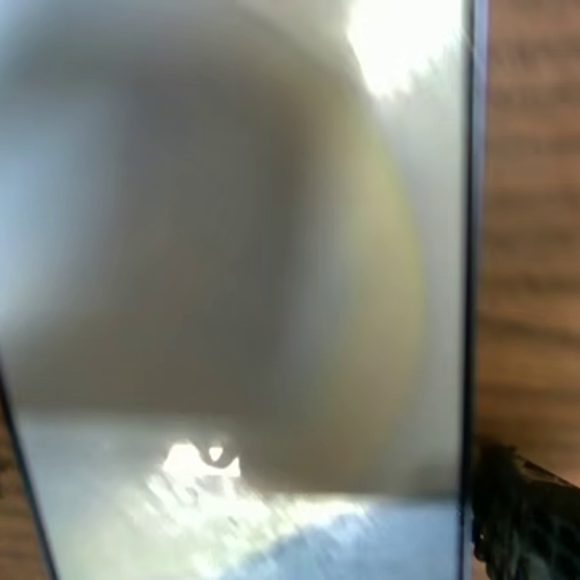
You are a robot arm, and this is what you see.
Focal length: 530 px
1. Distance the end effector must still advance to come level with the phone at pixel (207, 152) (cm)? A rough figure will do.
Roughly 1 centimeter ahead of the tips.
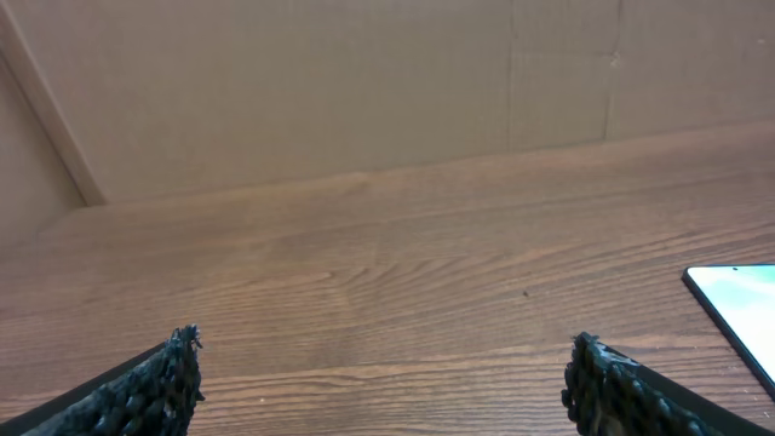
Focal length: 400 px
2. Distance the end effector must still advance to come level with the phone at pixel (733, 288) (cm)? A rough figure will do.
Roughly 18 centimeters ahead of the tips.
